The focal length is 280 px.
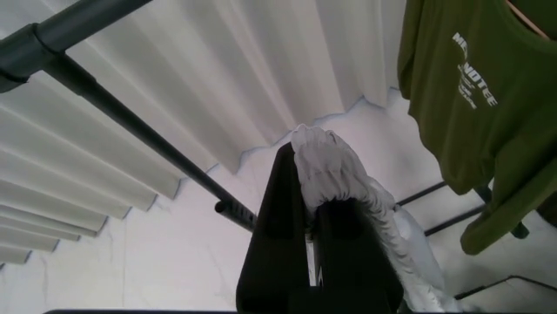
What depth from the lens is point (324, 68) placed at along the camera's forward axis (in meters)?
1.187

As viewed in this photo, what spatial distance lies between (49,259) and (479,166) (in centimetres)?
220.0

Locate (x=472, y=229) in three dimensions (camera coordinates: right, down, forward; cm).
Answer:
(44.1, 16.3, 63.2)

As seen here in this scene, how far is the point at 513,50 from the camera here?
374mm

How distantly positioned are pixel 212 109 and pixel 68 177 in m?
0.695

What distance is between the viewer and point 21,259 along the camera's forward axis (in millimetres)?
1690

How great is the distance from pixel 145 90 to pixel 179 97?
0.484 feet

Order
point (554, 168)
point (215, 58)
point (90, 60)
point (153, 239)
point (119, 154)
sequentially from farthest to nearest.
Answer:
point (153, 239)
point (119, 154)
point (215, 58)
point (90, 60)
point (554, 168)

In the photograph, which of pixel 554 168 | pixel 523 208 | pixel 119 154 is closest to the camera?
pixel 554 168

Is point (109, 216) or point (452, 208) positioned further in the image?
point (109, 216)

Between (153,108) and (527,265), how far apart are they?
1461mm

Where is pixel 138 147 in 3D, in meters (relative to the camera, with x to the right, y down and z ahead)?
(-0.648, -0.048, 1.304)

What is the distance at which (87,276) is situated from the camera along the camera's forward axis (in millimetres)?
1527

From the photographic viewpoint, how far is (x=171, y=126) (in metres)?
1.210

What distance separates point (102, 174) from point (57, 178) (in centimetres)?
17.6

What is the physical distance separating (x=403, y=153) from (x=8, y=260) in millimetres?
2290

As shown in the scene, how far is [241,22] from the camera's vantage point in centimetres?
92.7

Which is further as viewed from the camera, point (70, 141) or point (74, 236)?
point (74, 236)

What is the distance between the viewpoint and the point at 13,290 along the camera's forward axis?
5.438ft

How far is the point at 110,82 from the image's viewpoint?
95.3 centimetres

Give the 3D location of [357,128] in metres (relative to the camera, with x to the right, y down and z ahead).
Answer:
(0.400, -0.148, 1.413)

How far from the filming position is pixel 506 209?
1.564ft

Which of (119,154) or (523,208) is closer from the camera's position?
(523,208)
